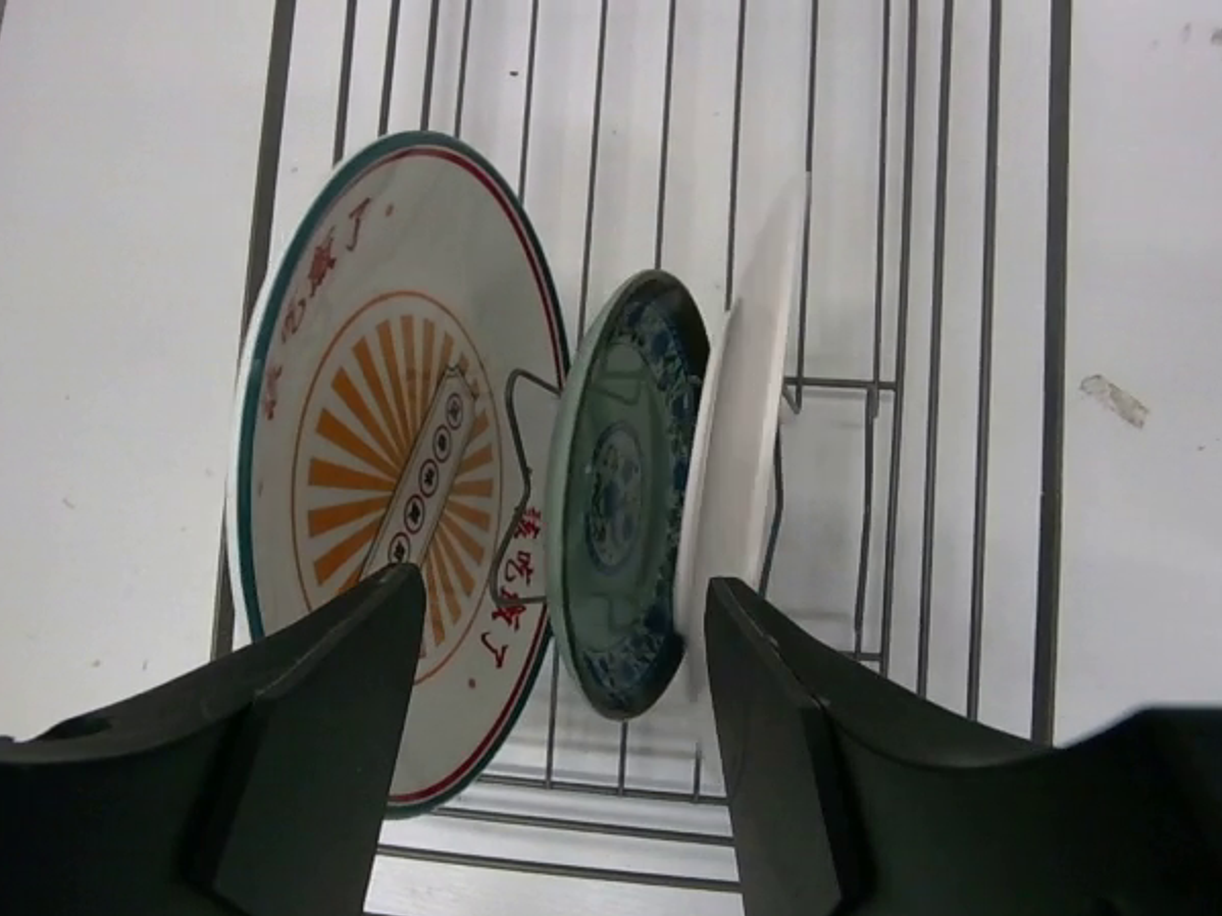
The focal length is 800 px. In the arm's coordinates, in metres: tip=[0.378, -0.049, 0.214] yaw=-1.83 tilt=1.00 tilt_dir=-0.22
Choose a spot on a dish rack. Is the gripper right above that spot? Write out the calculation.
Dish rack: at (643, 123)
Spot straight below the gripper: (609, 587)
Error right in the image ≈ 0.016 m
Error up in the image ≈ 0.209 m
Image right, in the arm's axes = (cos(yaw), sin(yaw)) = (cos(-1.83), sin(-1.83)) = (-0.256, -0.967)
Image up, in the arm's axes = (-sin(yaw), cos(yaw)) = (0.967, -0.256)
Move = error right × image right + error up × image up = 0.016 × (-0.256, -0.967) + 0.209 × (0.967, -0.256) = (0.198, -0.069) m
Target = tip + move = (0.378, -0.049) + (0.198, -0.069) = (0.576, -0.118) m
Distance to move = √(0.198² + (-0.069)²) = 0.210 m
Lined up (within 0.02 m)? 0.210 ≥ 0.02, so no
